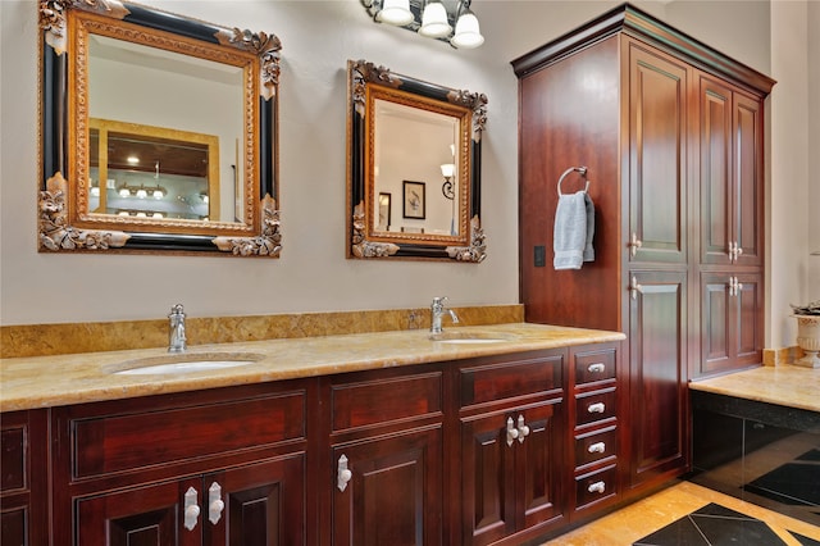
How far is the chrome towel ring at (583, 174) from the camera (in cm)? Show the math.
Opposite edges: (557, 181), (589, 181)
Actual size ≈ 15.8 cm
Size in the image = 589 - 557 = 32 px
Focal length ≈ 470 px
Distance from the camera = focal length × actual size / size in the image = 470 × 15.8 / 32 = 232.1 cm
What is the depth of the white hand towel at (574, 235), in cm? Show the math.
Opposite edges: (574, 192), (573, 270)
Actual size ≈ 36.0 cm
Size in the image = √((574 - 573)² + (270 - 192)²) = 78 px
Distance from the camera = focal length × actual size / size in the image = 470 × 36.0 / 78 = 216.9 cm
